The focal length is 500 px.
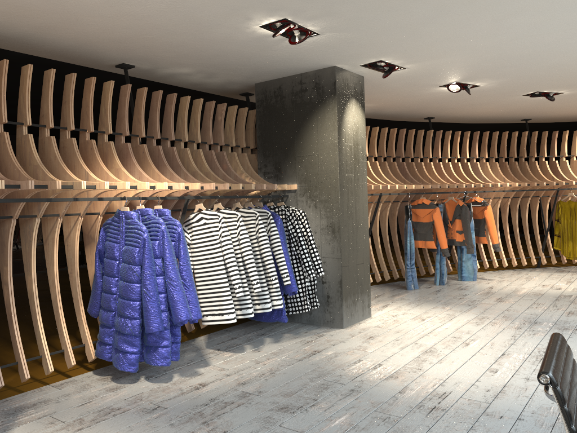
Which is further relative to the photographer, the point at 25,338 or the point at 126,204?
the point at 25,338

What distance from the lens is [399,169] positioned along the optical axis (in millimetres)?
8382

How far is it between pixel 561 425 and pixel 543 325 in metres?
2.46

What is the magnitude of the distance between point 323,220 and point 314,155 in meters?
0.71

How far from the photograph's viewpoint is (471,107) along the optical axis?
8.03 m

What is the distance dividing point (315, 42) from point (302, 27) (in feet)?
1.36

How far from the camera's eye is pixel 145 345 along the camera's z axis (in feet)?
12.8

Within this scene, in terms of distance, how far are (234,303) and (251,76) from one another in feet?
8.37

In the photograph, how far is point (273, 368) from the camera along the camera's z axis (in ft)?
13.4

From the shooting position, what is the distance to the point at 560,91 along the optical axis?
693cm

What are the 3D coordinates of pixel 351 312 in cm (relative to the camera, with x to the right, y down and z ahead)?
(69, 114, 543)

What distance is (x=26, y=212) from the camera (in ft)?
13.2

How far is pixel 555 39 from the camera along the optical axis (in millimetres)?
4600

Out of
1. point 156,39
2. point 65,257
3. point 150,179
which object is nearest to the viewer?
point 156,39

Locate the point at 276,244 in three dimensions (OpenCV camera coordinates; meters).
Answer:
(-0.11, 0.35, 4.86)

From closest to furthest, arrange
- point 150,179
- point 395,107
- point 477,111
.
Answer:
point 150,179 → point 395,107 → point 477,111

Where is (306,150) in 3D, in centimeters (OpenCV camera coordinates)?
(20, -64, 551)

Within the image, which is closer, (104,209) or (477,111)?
(104,209)

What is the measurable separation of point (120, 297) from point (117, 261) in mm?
285

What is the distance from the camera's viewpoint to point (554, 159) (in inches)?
366

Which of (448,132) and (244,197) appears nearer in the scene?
(244,197)

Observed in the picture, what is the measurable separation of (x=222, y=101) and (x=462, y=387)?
5.35 meters

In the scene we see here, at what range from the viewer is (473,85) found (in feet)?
20.9
